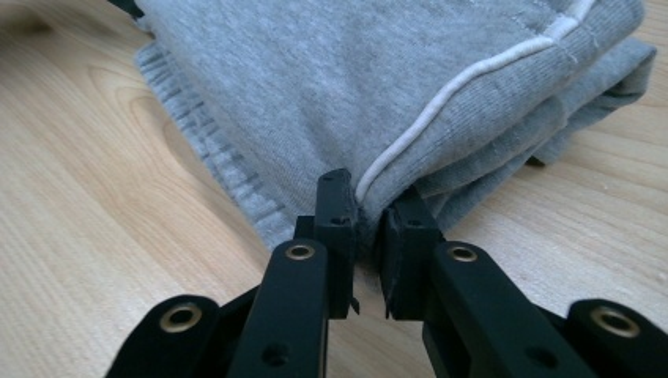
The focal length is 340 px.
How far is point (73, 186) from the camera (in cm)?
15.4
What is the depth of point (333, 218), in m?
0.076
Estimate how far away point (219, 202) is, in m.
0.140
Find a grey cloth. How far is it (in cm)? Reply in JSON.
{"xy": [411, 92], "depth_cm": 8.5}
